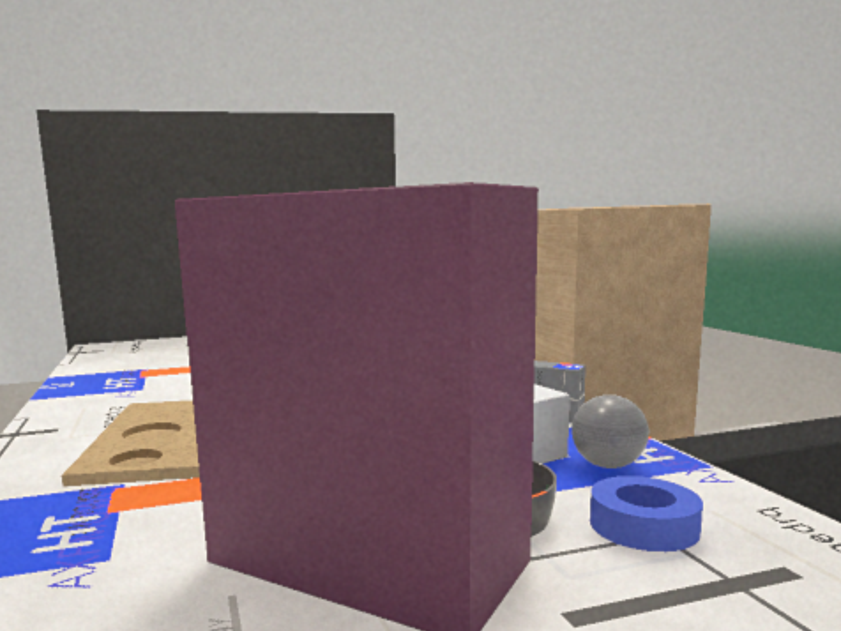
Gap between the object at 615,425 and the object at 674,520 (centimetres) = 4.1
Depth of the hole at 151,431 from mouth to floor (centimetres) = 0.6
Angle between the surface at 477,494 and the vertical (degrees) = 0
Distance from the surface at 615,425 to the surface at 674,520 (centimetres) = 10.4
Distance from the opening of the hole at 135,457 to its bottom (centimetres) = 0.7
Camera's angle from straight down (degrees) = 82
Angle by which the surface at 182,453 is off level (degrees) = 0
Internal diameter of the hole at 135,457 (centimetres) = 3.8
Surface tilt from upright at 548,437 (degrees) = 0
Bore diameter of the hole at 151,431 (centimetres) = 4.8
